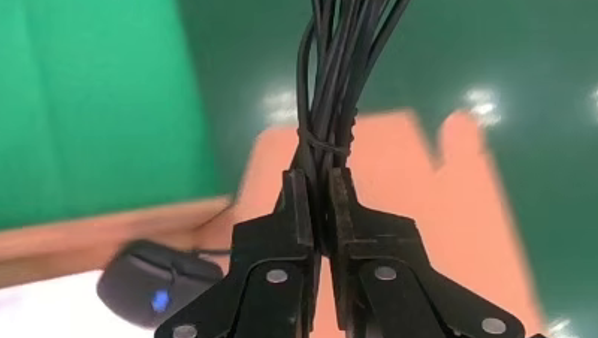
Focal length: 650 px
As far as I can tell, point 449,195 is 0.486 meters from the camera.
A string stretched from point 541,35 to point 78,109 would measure 0.504 meters.
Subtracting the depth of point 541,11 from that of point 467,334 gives -0.628 meters.
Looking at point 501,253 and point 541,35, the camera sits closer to point 501,253.
